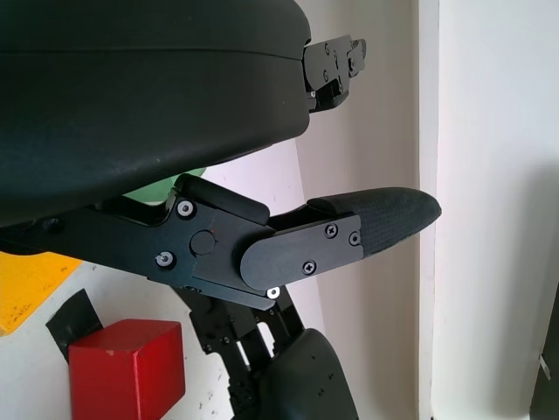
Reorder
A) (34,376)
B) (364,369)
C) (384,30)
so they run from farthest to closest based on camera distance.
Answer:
(364,369) > (384,30) > (34,376)

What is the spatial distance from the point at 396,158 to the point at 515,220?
0.791 feet

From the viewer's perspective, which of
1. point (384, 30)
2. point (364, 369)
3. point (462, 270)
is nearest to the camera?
point (384, 30)

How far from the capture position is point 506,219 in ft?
1.989

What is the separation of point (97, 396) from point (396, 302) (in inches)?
25.16

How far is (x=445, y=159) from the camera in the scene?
594 mm

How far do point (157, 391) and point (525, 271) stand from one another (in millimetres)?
693

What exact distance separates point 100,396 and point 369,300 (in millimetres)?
634

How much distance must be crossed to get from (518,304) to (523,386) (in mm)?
219

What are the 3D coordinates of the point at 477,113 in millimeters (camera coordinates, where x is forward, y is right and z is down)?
(552, 322, -152)

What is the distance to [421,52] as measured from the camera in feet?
1.660

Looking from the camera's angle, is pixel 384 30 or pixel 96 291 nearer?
pixel 96 291

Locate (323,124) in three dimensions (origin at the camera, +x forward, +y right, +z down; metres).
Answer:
(0.609, 0.079, -0.146)

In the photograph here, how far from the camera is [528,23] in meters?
0.489

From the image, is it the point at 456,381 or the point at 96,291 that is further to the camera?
the point at 456,381

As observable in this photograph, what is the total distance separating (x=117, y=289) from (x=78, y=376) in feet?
0.182

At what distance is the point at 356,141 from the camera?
603 mm

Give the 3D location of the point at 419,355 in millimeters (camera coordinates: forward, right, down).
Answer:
(714, 295, 311)

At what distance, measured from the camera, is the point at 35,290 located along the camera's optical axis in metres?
0.122

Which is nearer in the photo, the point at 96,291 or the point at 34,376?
the point at 34,376

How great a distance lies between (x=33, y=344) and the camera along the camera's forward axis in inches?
6.51

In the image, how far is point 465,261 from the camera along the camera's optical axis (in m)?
0.659

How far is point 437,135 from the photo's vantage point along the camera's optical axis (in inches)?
21.66
